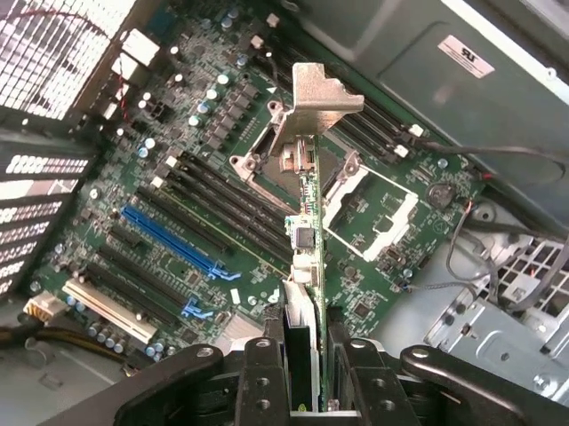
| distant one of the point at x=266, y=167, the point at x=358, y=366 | The point at x=266, y=167. |
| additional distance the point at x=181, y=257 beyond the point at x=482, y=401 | 224 millimeters. |
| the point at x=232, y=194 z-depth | 299 millimeters. |
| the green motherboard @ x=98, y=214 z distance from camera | 301 millimeters. |
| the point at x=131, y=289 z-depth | 307 millimeters. |
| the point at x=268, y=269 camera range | 310 millimeters. |
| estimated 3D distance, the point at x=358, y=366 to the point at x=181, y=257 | 239 millimeters. |
